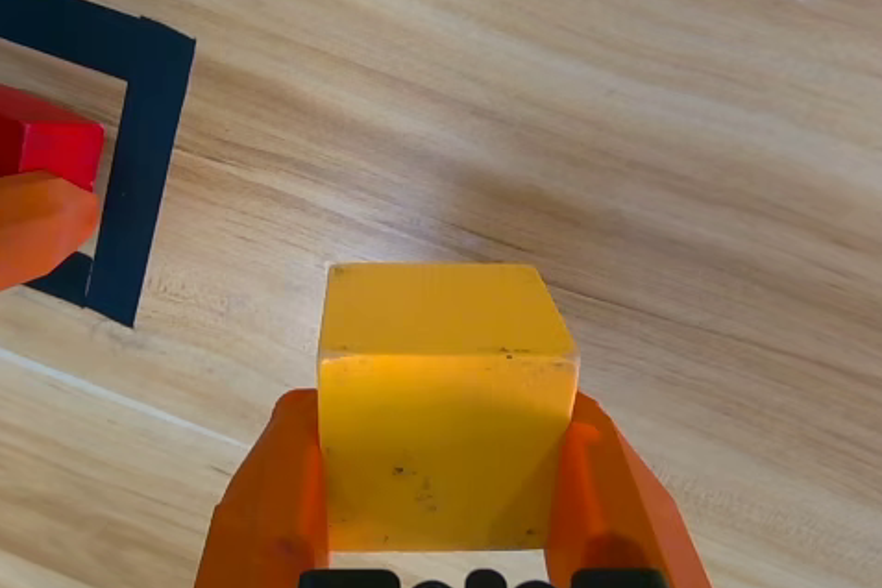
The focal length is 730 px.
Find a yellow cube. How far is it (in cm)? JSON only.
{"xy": [446, 361], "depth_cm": 11.9}
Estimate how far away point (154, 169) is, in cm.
24.5
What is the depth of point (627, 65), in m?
0.212
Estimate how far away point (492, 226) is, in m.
0.233
